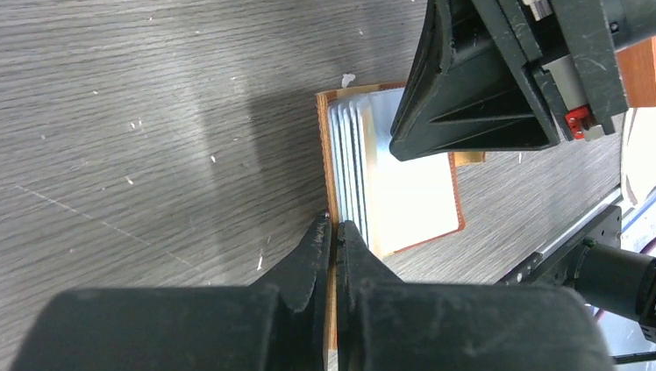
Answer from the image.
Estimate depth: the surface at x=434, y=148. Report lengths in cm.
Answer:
It's about 18.8 cm away.
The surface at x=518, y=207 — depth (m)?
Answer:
The depth is 0.319 m.
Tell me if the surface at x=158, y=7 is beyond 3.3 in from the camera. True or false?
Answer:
True
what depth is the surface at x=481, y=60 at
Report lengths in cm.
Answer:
That's 13.6 cm.
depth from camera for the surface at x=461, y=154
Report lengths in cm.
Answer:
22.3 cm or so.
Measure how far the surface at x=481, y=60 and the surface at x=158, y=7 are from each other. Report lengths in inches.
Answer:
5.0 in or so.
